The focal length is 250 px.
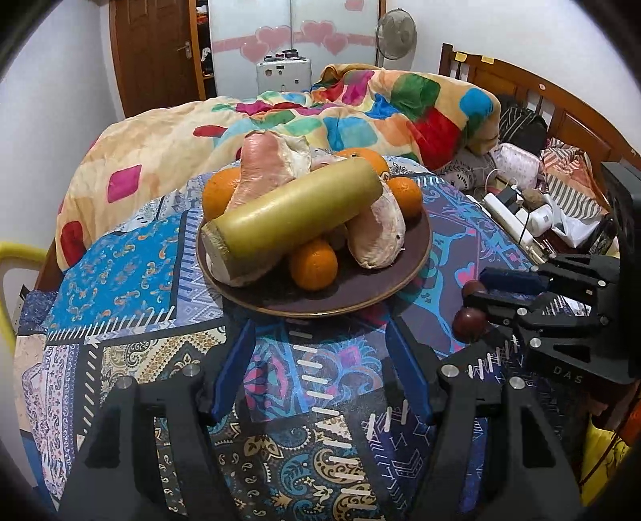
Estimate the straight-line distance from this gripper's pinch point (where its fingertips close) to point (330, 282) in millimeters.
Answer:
30

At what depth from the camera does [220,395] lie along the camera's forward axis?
6.7cm

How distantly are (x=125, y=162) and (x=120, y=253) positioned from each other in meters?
0.369

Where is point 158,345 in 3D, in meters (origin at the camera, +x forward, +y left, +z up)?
(0.141, 0.117, -0.062)

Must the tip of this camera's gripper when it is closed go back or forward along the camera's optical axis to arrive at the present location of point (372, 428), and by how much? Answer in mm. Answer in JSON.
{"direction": "back", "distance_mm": 23}

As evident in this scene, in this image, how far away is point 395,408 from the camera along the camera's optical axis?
11.4cm

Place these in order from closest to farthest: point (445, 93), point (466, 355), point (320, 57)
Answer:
point (466, 355), point (445, 93), point (320, 57)

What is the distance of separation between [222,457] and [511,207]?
73.8 cm

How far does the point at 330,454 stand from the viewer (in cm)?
9.8

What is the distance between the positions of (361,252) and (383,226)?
0.082 feet

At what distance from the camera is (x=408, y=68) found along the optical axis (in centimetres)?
142.3

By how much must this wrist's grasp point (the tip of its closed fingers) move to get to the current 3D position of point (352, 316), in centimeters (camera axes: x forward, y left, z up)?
(2.7, -2.0, -0.3)

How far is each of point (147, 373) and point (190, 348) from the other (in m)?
0.040

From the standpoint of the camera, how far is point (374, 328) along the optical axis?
15.1 cm

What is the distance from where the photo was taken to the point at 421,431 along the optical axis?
0.336 feet

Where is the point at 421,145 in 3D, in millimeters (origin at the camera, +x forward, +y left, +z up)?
(501, -235, 265)

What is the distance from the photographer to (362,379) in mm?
128

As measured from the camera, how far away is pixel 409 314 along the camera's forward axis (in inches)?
6.16

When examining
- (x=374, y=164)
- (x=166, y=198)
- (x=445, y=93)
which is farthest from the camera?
(x=445, y=93)

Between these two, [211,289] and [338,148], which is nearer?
[211,289]

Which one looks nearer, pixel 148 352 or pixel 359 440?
pixel 359 440

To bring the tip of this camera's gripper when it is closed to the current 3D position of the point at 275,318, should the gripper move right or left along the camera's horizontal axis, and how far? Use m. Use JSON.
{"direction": "left", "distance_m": 0.030}

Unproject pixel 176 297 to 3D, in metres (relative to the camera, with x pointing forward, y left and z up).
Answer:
(0.169, 0.114, -0.031)

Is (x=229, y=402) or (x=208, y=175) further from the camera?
(x=208, y=175)

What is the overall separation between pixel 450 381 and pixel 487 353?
100 millimetres

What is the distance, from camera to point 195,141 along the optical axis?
43.3 centimetres

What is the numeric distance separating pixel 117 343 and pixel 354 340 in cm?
18.4
